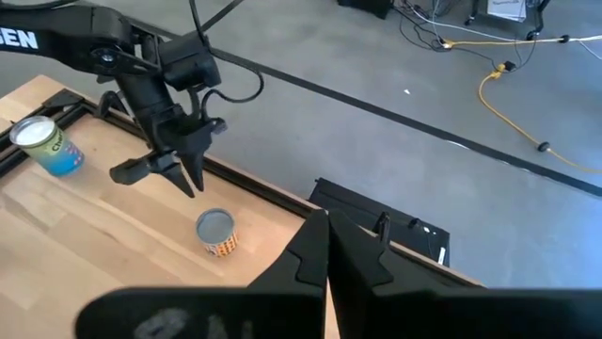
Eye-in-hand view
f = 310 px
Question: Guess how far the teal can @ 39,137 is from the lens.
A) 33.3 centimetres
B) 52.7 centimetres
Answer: B

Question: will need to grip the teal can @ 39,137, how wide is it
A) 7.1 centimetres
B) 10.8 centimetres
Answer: A

